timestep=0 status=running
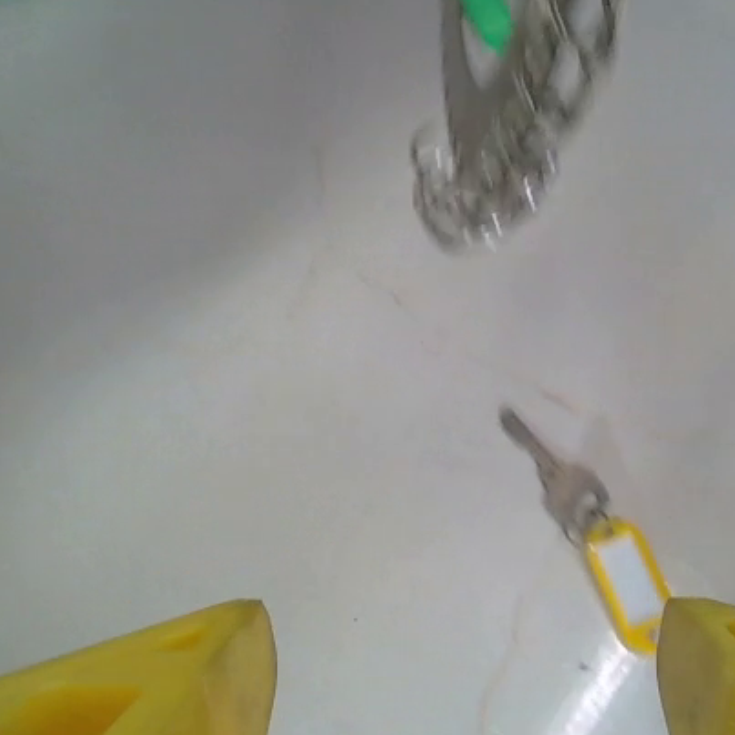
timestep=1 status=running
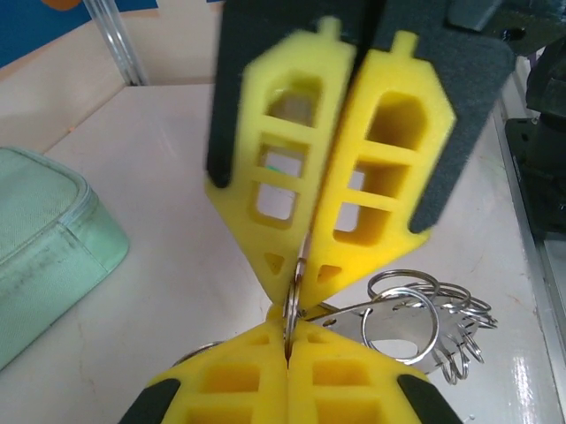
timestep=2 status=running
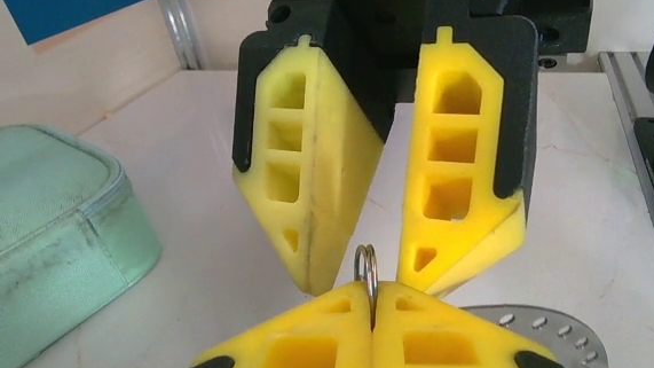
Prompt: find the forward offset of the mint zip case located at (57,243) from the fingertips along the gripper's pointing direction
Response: 180 millimetres

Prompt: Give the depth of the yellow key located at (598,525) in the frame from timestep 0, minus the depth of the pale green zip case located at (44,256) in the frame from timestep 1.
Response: -41 millimetres

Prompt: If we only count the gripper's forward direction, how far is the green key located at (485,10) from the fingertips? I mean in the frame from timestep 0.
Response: 344 millimetres

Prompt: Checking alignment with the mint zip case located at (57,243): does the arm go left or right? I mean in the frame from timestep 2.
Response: left

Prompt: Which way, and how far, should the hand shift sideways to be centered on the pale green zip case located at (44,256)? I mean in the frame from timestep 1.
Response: 217 millimetres to the left

